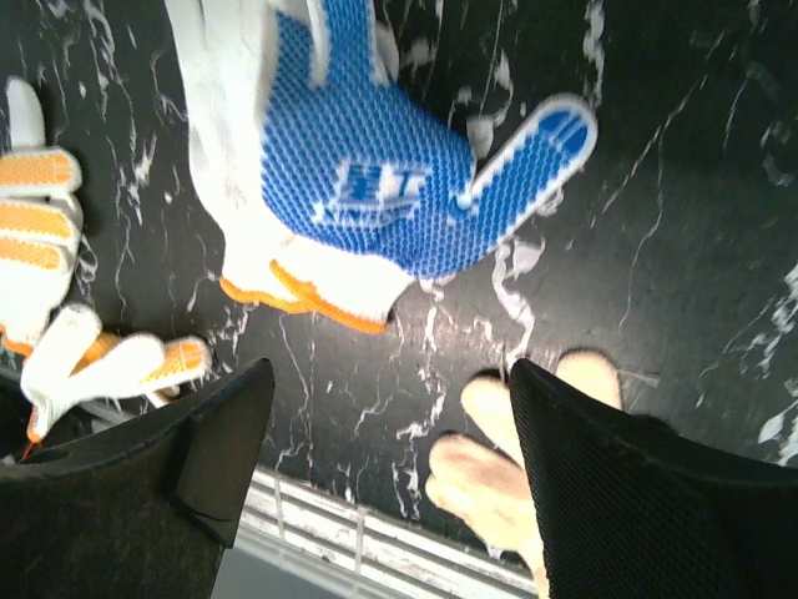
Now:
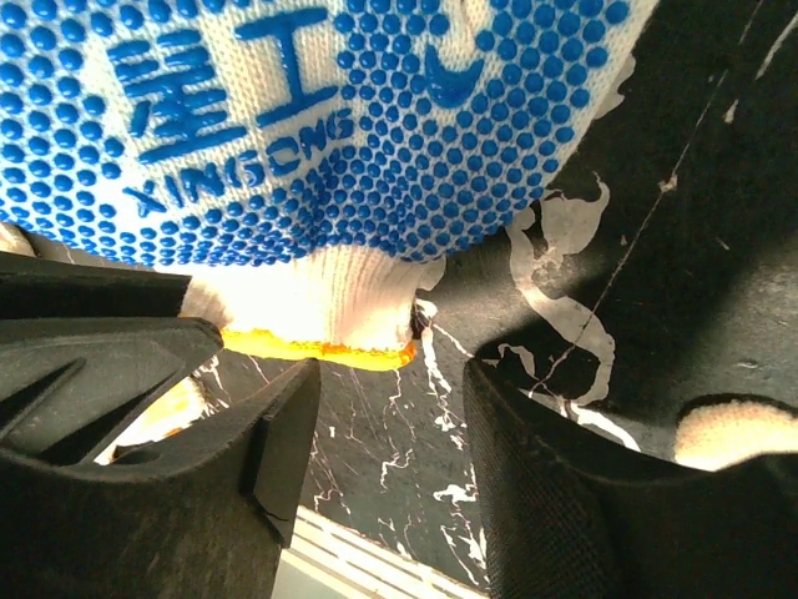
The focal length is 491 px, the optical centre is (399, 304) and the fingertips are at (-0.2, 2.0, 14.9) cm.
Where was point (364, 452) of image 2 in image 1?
[351, 403]
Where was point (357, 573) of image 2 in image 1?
[289, 533]
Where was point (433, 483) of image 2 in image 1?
[399, 424]
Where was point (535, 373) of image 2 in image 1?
[491, 337]
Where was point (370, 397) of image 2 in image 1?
[375, 356]
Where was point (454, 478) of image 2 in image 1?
[417, 417]
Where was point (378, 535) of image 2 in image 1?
[331, 484]
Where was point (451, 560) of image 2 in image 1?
[390, 495]
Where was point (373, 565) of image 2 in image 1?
[309, 523]
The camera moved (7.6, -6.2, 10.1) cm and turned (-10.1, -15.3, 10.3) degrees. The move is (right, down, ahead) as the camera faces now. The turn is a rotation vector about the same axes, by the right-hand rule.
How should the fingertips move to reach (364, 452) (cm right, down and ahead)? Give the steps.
Same point in image 1: (351, 403)
Lens distortion: small
Without the rotation = (351, 403) rotated by (10.1, 15.3, -10.3) degrees = (493, 311)
Disparity in y = 311 - 452 = -141 px
Pixels from centre = 311 - 304 = 7 px
Depth = (focal length * move down - pixels from centre * move ahead) / disparity = (491 * (-6.2) - 7 * 10.1) / (-141) = (-3044.2 - 70.7) / (-141) = -3114.9 / (-141) = 22.1 cm
Right of the camera = (x - centre x) * depth / focal length = (364 - 399) * 22.1 / 491 = -1.6 cm
Down from the camera = (y - centre y) * depth / focal length = (452 - 304) * 22.1 / 491 = 6.7 cm
Offset = (right, down, depth) - fingertips = (-1.6, 6.7, 22.1) - (-0.2, 2.0, 14.9) = (-1.4, 4.7, 7.2) cm
Would the fingertips close on that exact spot? no
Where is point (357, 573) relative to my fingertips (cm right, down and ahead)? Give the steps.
Same point in image 1: (289, 533)
Lens distortion: small
Without the rotation = (289, 533) rotated by (10.1, 15.3, -10.3) degrees = (456, 436)
Disparity in y = 436 - 573 = -137 px
Pixels from centre = 436 - 304 = 132 px
Depth = (focal length * move down - pixels from centre * move ahead) / disparity = (491 * (-6.2) - 132 * 10.1) / (-137) = (-3044.2 - 1333.2) / (-137) = -4377.4 / (-137) = 32.0 cm
Right of the camera = (x - centre x) * depth / focal length = (357 - 399) * 32.0 / 491 = -2.7 cm
Down from the camera = (y - centre y) * depth / focal length = (573 - 304) * 32.0 / 491 = 17.5 cm
Offset = (right, down, depth) - fingertips = (-2.7, 17.5, 32.0) - (-0.2, 2.0, 14.9) = (-2.5, 15.5, 17.1) cm
Would the fingertips close on that exact spot? no
